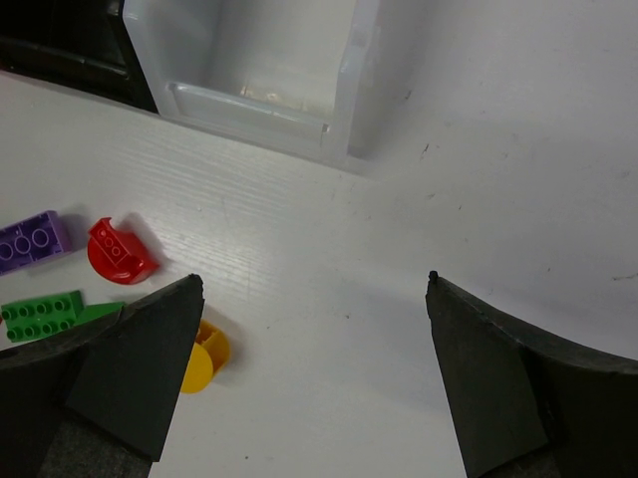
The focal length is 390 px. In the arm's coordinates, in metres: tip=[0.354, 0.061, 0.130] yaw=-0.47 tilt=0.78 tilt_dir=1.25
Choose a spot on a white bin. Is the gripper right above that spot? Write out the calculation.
White bin: pixel (344, 89)
Where the gripper would land: (347, 245)
Error right in the picture ≈ 0.006 m
Error up in the picture ≈ 0.085 m
Picture right, in the arm's axes = (cos(yaw), sin(yaw)) = (cos(-0.47), sin(-0.47)) = (0.892, -0.453)
Picture up, in the arm's axes = (-sin(yaw), cos(yaw)) = (0.453, 0.892)
Move = error right × picture right + error up × picture up = 0.006 × (0.892, -0.453) + 0.085 × (0.453, 0.892) = (0.044, 0.073) m
Goal = tip + move = (0.354, 0.061) + (0.044, 0.073) = (0.398, 0.134) m
Distance to move = √(0.044² + 0.073²) = 0.085 m
Lined up (within 0.02 m)? 0.085 ≥ 0.02, so no
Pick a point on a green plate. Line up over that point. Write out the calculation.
Green plate: pixel (41, 314)
Where the gripper would land: (347, 245)
Error right in the picture ≈ -0.235 m
Error up in the picture ≈ -0.056 m
Picture right, in the arm's axes = (cos(yaw), sin(yaw)) = (cos(-0.47), sin(-0.47)) = (0.892, -0.453)
Picture up, in the arm's axes = (-sin(yaw), cos(yaw)) = (0.453, 0.892)
Move = error right × picture right + error up × picture up = -0.235 × (0.892, -0.453) + (-0.056) × (0.453, 0.892) = (-0.235, 0.057) m
Goal = tip + move = (0.354, 0.061) + (-0.235, 0.057) = (0.119, 0.118) m
Distance to move = √((-0.235)² + 0.057²) = 0.242 m
Lined up before moving (within 0.02 m)? 0.242 ≥ 0.02, so no
